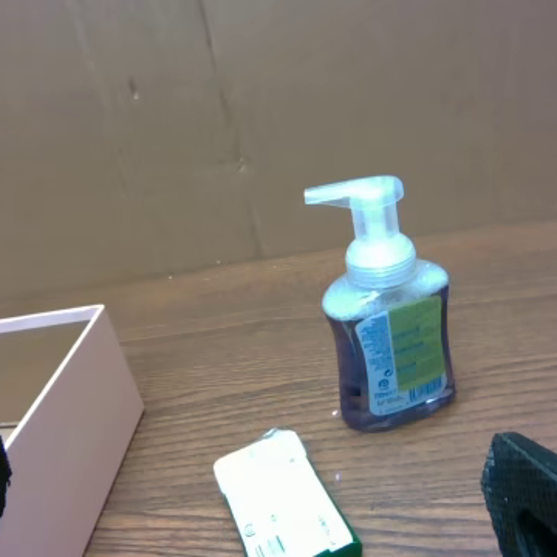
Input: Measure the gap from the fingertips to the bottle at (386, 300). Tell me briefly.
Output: roughly 9.1 inches
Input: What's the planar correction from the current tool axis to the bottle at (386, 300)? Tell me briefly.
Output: You'd move 3.5 inches to the right and 2.7 inches down.
